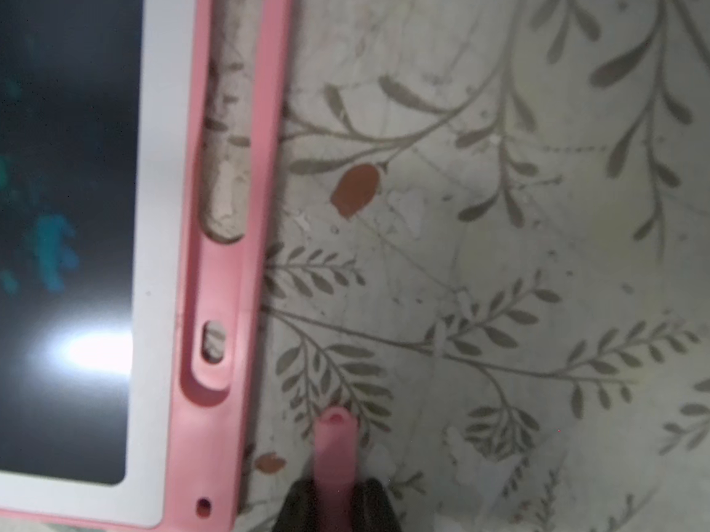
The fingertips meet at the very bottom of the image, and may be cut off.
Taken left-right from the claw, the pink stylus located at 334,448 is located 0.2 cm to the left.
